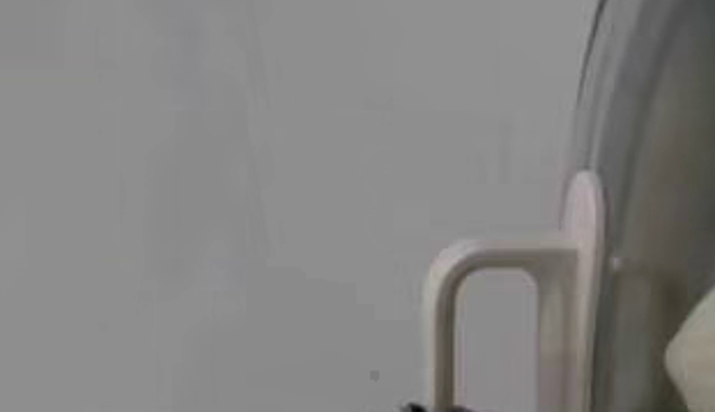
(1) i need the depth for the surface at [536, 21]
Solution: 51.4 centimeters
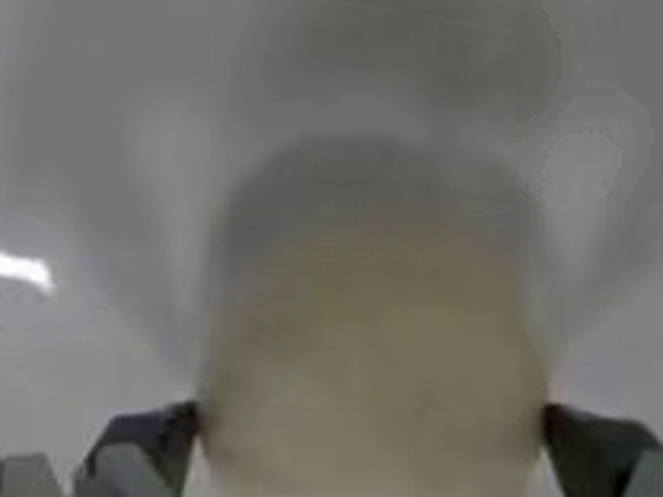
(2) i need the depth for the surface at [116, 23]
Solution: 22.7 centimeters
